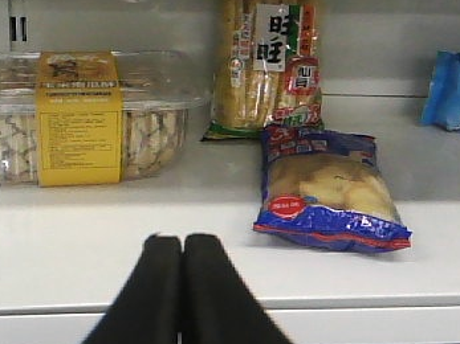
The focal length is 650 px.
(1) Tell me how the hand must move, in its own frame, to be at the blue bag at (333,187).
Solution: 13.0 centimeters right, 17.8 centimeters down, 38.6 centimeters forward
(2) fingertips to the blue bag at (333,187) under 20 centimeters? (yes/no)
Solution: No
